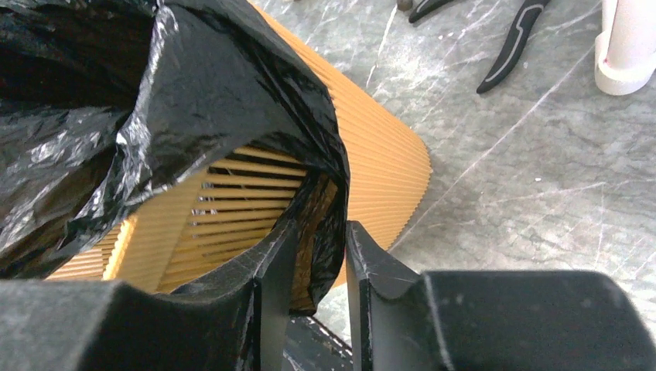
Question: The spot at <172, 219> is it farther from camera than the spot at <583, 178>? Write 1 for yes and 0 for no.
Answer: 0

Question: checking depth order, the spot at <141, 172> or the spot at <632, 244> nearer the camera? Use a full sentence.
Answer: When the spot at <141, 172> and the spot at <632, 244> are compared by distance to the camera, the closer is the spot at <141, 172>.

Question: what depth is the spot at <304, 134> at
In cm, please. Tell me briefly.
Answer: The camera depth at the spot at <304, 134> is 13.3 centimeters.

Question: what depth is the spot at <257, 102> at
In cm, please. Use a full sentence.
Answer: In camera coordinates, the spot at <257, 102> has a depth of 11.7 centimeters.

